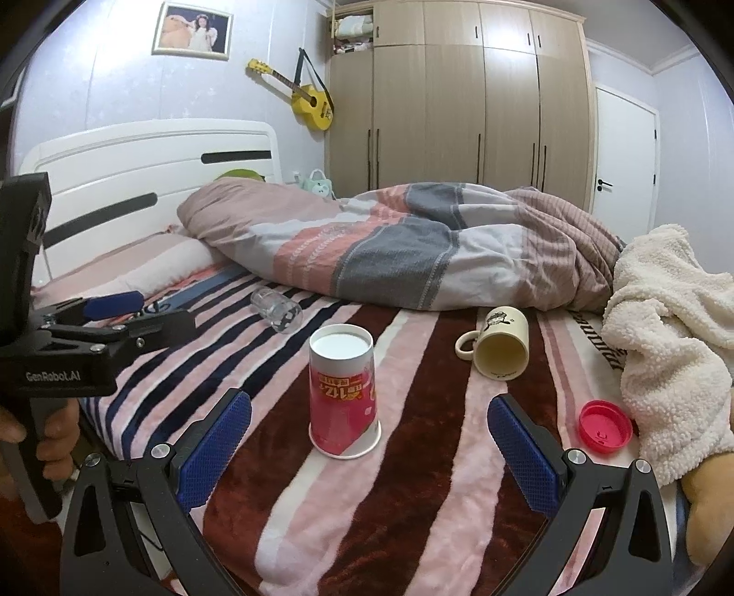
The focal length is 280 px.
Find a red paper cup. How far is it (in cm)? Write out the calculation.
Location: (345, 429)
Edges: (310, 391), (375, 391)
Apparent size = 375 - 310 = 65 px
True size ≈ 5.9 cm
Depth = focal length * true size / apparent size = 280 * 5.9 / 65 = 25.4 cm
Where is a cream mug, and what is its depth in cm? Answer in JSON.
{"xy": [500, 355], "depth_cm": 37.2}
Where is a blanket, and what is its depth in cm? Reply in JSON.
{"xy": [419, 247], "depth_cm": 54.7}
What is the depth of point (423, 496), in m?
0.22
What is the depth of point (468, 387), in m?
0.35
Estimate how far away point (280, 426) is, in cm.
30.2
